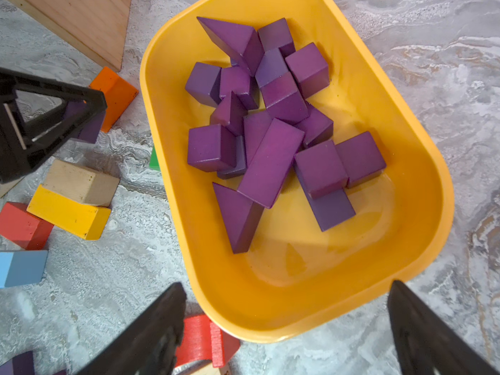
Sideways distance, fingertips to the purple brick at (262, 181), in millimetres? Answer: Best guess: 17mm left.
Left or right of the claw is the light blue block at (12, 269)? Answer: Left for the light blue block at (12, 269).
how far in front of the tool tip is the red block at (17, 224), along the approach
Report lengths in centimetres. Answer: The red block at (17, 224) is 13.2cm ahead.
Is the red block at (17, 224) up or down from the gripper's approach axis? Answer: It's down in the gripper's frame.
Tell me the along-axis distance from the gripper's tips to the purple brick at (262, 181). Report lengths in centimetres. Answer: Estimated 9.5cm.
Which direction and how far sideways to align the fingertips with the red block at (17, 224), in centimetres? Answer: Around 28.0cm left.
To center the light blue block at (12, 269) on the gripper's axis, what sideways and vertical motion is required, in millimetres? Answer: Shift 254mm left and 99mm down.
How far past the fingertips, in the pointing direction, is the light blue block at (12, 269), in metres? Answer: 0.093m or so.
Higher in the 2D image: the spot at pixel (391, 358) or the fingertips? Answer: The fingertips are higher in the 2D image.
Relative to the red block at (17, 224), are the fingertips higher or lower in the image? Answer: The fingertips are lower in the image.
